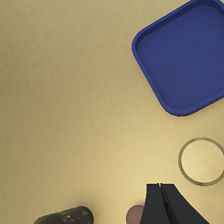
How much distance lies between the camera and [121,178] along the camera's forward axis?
392 millimetres

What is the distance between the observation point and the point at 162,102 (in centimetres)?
38.1

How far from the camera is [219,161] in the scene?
0.223m

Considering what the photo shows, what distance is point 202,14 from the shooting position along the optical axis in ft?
1.360

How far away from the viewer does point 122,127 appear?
41.8 cm

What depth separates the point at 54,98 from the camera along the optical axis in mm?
493

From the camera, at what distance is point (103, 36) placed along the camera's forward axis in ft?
1.607

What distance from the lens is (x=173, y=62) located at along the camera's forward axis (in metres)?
0.411

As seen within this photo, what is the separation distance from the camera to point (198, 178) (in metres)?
0.226
